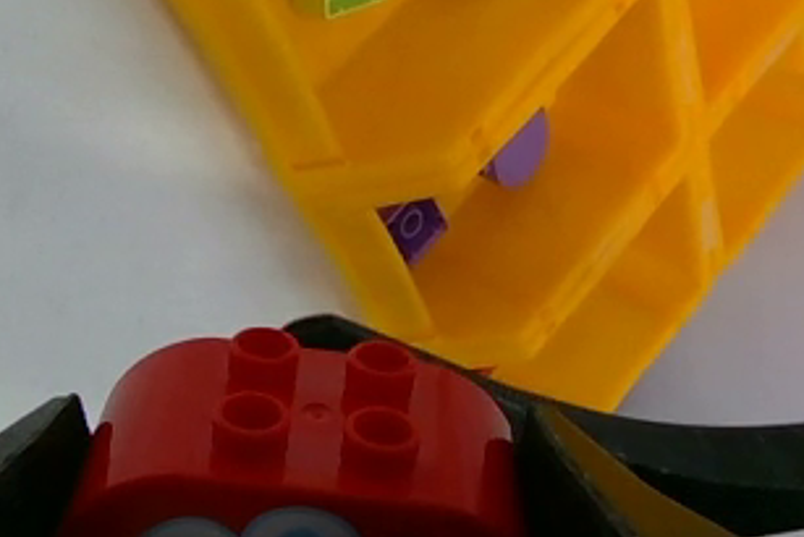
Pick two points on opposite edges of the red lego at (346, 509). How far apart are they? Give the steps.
Actual size ≈ 5.3 cm
Opposite edges: (68, 514), (518, 507)
Apparent size = sqrt((518 - 68)^2 + (514 - 507)^2) = 450 px
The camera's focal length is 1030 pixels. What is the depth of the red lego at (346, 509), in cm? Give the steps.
Depth = focal length * actual size / apparent size = 1030 * 5.3 / 450 = 12.1 cm
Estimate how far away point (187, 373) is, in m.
0.132
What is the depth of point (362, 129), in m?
0.400
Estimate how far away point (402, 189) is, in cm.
39.2
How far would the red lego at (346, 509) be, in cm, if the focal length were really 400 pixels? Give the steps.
Depth = focal length * actual size / apparent size = 400 * 5.3 / 450 = 4.7 cm
